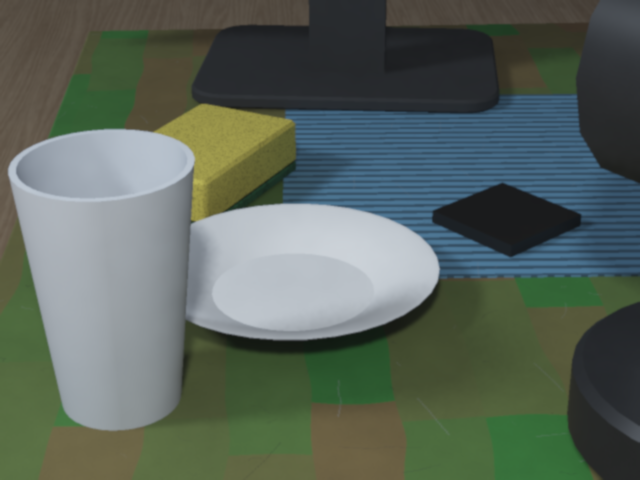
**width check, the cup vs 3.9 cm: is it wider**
yes

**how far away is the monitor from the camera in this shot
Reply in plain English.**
95.2 cm from the camera.

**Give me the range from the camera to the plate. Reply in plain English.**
68.7 cm.

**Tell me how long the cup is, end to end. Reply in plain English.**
It measures roughly 12.9 cm.

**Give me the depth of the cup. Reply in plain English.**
I'd estimate 52.2 cm.

